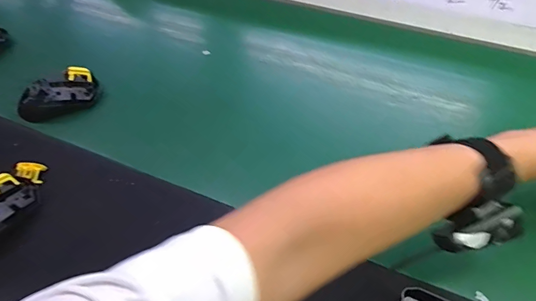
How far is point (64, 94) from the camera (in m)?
0.56
